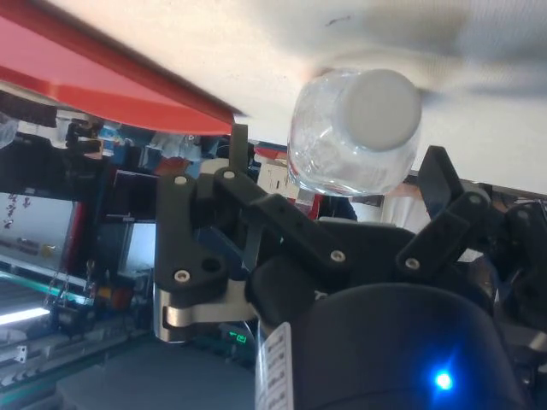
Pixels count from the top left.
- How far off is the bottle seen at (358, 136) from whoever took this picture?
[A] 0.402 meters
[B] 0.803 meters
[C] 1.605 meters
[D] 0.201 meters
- D
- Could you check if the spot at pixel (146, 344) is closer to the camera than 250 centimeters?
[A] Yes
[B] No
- B
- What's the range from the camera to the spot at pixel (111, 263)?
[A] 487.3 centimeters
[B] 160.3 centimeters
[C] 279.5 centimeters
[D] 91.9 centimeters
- A
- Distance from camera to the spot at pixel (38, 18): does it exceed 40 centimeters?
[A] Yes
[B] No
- B
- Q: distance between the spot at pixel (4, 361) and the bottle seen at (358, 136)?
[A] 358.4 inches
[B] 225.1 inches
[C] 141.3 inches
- C
